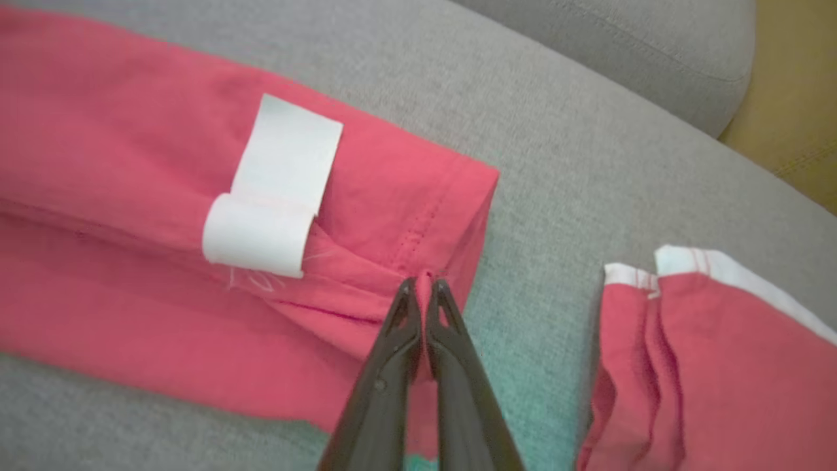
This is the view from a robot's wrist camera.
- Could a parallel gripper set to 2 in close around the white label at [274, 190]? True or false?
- True.
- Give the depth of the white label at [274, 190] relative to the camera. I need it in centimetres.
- 10.1 cm.
